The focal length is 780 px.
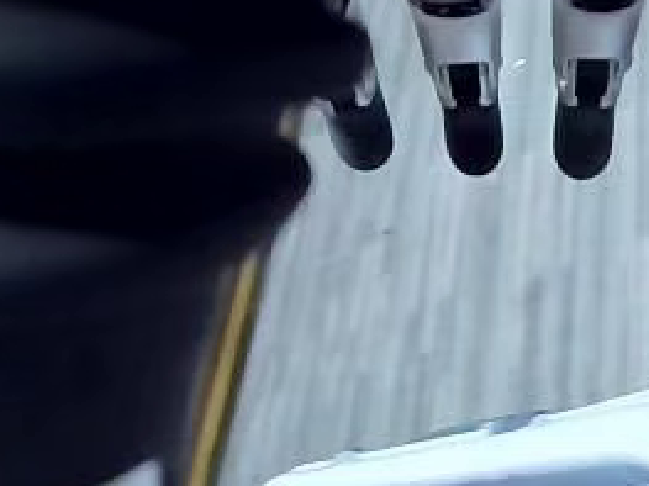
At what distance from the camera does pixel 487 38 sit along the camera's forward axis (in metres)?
0.143

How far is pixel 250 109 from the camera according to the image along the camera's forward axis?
0.066 meters

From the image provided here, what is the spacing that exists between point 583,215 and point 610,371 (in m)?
0.238

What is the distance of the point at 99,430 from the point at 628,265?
958 millimetres

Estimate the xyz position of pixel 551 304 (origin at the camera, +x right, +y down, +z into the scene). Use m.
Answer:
(0.314, 0.088, 1.048)

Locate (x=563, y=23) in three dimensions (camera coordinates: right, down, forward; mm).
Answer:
(44, -40, 139)

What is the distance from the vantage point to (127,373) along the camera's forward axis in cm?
7.2

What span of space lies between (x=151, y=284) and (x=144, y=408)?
0.014 meters

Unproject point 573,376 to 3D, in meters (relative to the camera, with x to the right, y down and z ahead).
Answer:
(0.320, 0.175, 0.965)

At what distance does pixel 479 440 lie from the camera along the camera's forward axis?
34.9cm

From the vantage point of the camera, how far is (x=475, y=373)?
1.150m

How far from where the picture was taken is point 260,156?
0.230 ft

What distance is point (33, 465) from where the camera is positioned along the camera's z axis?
7.2cm

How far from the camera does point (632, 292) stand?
918 mm

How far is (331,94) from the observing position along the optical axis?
74 millimetres

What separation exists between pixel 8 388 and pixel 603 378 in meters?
0.940
